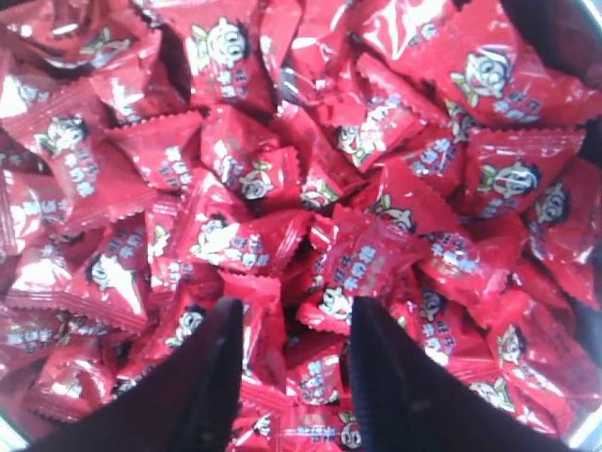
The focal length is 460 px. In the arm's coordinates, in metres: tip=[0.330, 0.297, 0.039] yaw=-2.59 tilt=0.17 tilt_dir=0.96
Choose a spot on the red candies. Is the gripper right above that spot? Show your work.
Red candies: at (255, 180)
Spot straight below the gripper: (313, 261)
Error right in the image ≈ -0.019 m
Error up in the image ≈ 0.026 m
Image right, in the arm's axes = (cos(yaw), sin(yaw)) = (cos(-2.59), sin(-2.59)) = (-0.852, -0.524)
Image up, in the arm's axes = (-sin(yaw), cos(yaw)) = (0.524, -0.852)
Move = error right × image right + error up × image up = -0.019 × (-0.852, -0.524) + 0.026 × (0.524, -0.852) = (0.030, -0.012) m
Goal = tip + move = (0.330, 0.297) + (0.030, -0.012) = (0.360, 0.285) m
Distance to move = √(0.030² + (-0.012)²) = 0.032 m
Lined up (within 0.02 m)? 0.032 ≥ 0.02, so no
